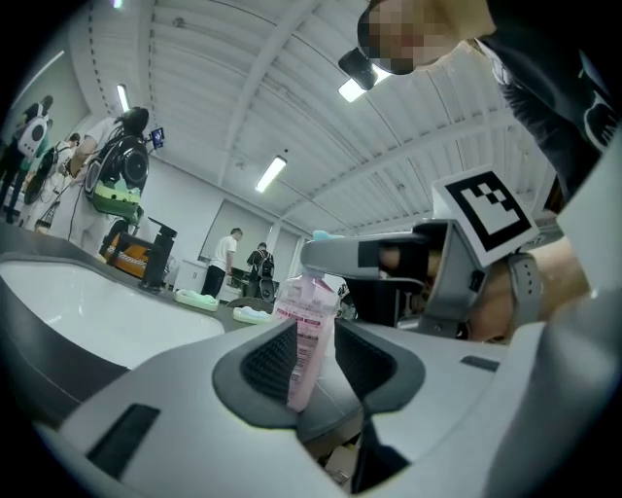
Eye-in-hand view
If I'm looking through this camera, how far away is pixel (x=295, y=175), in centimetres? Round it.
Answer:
The depth is 264 cm.
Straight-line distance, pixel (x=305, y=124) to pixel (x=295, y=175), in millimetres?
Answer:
approx 1082 mm
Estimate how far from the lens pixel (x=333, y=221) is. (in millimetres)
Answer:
Close to 3901 mm.
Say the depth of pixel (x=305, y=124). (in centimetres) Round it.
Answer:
Roughly 161 cm.
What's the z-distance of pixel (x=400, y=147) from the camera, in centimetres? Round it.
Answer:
153 cm or so.
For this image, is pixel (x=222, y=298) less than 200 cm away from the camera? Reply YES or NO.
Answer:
NO
